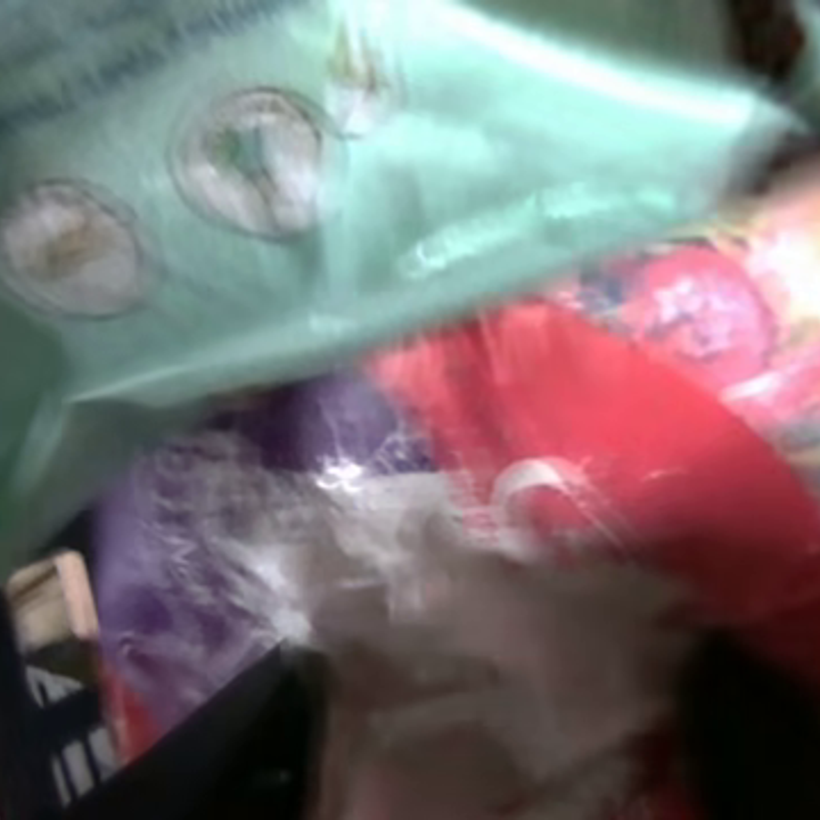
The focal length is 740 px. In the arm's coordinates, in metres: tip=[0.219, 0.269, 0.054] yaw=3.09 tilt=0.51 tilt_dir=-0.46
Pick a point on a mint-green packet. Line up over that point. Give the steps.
Mint-green packet: at (130, 201)
Going straight down, the gripper lands at: (496, 672)
Gap right in the picture ~ -0.021 m
Gap up in the picture ~ 0.058 m
Picture right, in the arm's axes = (cos(yaw), sin(yaw)) = (cos(3.09), sin(3.09)) = (-0.999, 0.052)
Picture up, in the arm's axes = (-sin(yaw), cos(yaw)) = (-0.052, -0.999)
Move = gap right * picture right + gap up * picture up = -0.021 * (-0.999, 0.052) + 0.058 * (-0.052, -0.999) = (0.018, -0.059) m
Goal = tip + move = (0.219, 0.269) + (0.018, -0.059) = (0.237, 0.210) m
Length of the move = sqrt(0.018**2 + (-0.059)**2) = 0.062 m
Lined up before the move (within 0.02 m)? 0.062 >= 0.02, so no
